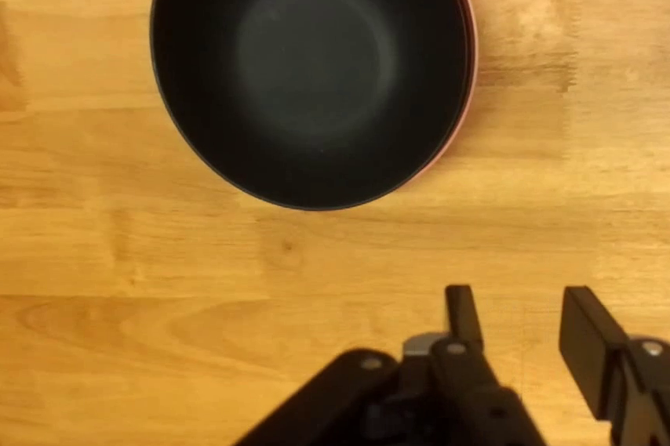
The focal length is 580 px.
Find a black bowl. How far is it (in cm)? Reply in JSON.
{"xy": [314, 81], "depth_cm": 40.2}
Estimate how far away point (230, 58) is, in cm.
39.6
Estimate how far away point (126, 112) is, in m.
0.436
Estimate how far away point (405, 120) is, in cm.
38.6
